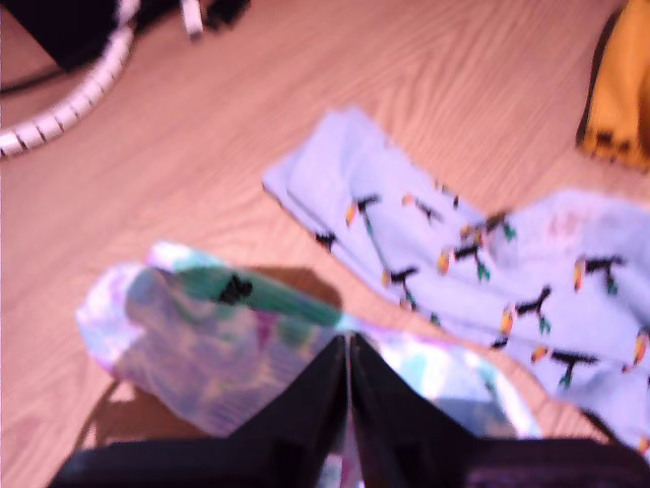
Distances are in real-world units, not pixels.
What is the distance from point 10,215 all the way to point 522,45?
34.6cm

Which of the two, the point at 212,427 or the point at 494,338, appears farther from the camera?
the point at 494,338

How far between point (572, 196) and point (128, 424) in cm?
23.4

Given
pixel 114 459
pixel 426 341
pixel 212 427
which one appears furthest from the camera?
pixel 426 341

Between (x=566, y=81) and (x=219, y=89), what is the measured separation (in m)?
0.233

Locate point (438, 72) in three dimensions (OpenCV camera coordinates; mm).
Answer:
(72, -120, 314)

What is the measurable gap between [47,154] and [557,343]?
304 mm

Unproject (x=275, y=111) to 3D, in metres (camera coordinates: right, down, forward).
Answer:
(-0.036, -0.090, 0.298)

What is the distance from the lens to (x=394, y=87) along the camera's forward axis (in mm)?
308

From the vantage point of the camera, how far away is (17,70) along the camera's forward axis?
11.97 inches

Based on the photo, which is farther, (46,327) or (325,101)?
(325,101)

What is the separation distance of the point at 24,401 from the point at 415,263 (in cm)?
20.2

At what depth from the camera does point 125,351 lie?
203 millimetres

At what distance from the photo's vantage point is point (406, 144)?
290mm

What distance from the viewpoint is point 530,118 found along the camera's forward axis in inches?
11.82

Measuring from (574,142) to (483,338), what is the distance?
147mm

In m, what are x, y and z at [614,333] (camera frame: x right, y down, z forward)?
(0.132, 0.039, 0.216)

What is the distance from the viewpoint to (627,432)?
209 mm

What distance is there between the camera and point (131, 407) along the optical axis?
0.738 feet

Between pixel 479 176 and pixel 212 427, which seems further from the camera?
pixel 479 176

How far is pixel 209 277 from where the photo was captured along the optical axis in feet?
0.794

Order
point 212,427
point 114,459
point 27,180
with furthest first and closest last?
point 27,180
point 212,427
point 114,459

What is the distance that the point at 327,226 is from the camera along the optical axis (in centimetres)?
24.6
